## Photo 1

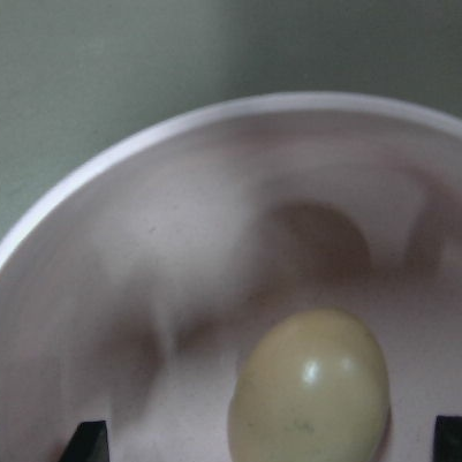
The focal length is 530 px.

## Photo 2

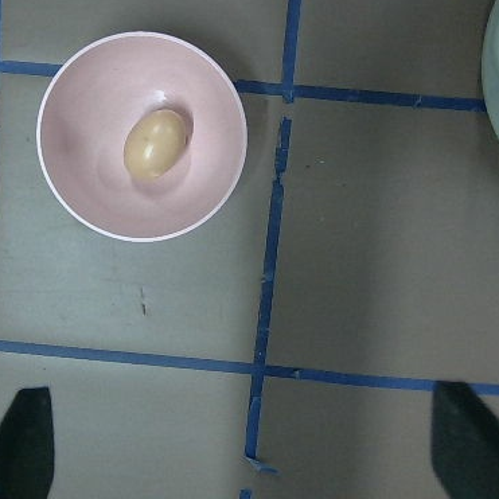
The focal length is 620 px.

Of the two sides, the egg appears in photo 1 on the right.
